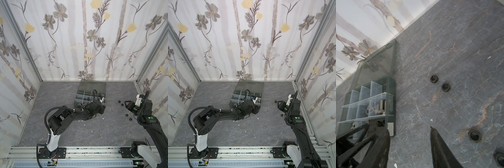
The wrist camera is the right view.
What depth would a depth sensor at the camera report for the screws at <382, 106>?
34.3 centimeters

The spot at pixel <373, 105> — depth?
32.7 centimeters

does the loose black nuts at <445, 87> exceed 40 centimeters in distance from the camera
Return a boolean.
false

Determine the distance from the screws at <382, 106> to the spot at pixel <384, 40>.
35.5 centimeters

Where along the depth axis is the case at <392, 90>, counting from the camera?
33.4 centimeters

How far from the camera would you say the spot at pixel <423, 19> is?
39.9 centimeters

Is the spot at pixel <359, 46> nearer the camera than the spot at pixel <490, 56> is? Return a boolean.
false

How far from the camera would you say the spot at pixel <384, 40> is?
50.5 centimeters

